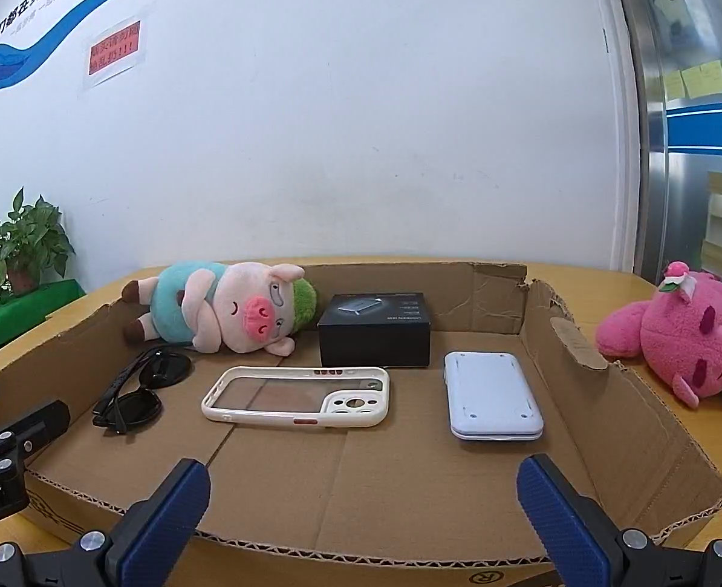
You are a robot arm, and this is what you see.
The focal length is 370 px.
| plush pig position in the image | (228, 311) |
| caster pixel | not in the image |
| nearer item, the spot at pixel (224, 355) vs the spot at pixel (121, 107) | the spot at pixel (224, 355) |
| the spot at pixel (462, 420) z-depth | 7.9 inches |
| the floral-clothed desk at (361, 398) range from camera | no floral-clothed desk visible |
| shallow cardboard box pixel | (336, 566) |
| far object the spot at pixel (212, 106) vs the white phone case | the spot at pixel (212, 106) |
